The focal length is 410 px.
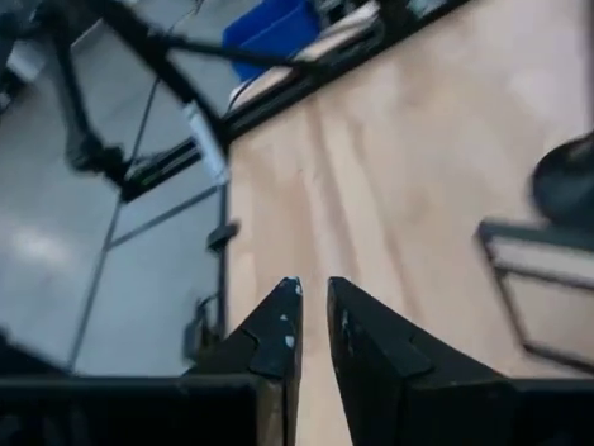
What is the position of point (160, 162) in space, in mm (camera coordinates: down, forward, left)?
(-130, 863, 295)

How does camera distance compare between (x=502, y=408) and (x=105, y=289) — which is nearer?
(x=502, y=408)

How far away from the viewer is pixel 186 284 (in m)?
2.08

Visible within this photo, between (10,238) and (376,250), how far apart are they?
14.323ft

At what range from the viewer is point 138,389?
34 mm

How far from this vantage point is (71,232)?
3178 mm

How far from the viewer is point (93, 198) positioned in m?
3.36

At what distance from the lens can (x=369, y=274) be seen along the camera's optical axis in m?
0.46

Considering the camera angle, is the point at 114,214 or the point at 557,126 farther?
the point at 114,214

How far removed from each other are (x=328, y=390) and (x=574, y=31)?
0.50 metres

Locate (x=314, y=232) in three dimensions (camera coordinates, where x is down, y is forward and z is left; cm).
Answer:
(1.2, 53.6, -2.2)

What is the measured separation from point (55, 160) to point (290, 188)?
4.61 metres

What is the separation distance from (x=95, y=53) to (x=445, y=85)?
583.2cm

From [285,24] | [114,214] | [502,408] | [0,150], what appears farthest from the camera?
[0,150]

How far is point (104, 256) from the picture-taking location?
106.08 inches

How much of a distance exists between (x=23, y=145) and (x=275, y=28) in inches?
178.88

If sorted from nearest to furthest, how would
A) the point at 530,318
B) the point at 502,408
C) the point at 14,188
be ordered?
1. the point at 502,408
2. the point at 530,318
3. the point at 14,188

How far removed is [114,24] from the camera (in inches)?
23.52

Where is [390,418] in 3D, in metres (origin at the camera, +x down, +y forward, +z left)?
(0.030, 0.062, -0.014)

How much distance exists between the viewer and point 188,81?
697 millimetres

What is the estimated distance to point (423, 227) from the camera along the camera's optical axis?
45.5 centimetres

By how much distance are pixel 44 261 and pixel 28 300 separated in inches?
14.07

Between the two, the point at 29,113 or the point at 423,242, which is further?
the point at 29,113
